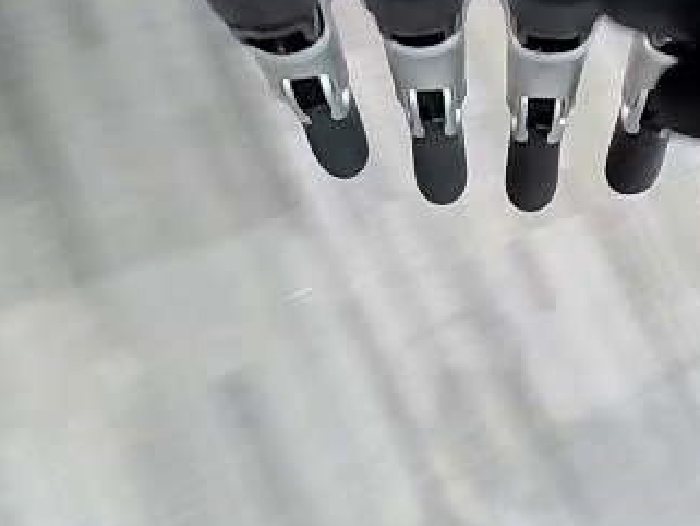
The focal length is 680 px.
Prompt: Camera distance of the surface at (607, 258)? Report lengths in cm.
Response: Estimated at 74.0 centimetres.

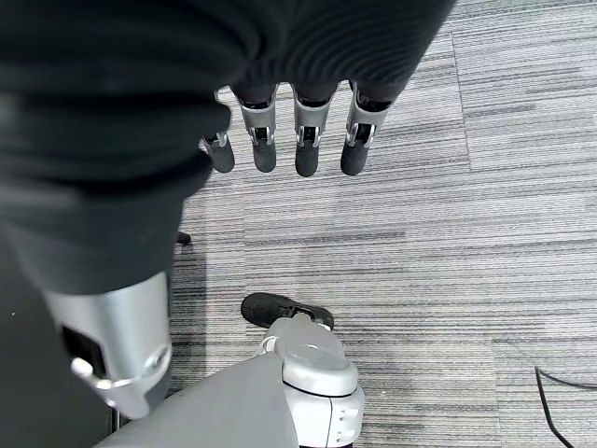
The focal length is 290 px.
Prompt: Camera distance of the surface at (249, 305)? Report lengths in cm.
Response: Estimated at 58.3 centimetres.

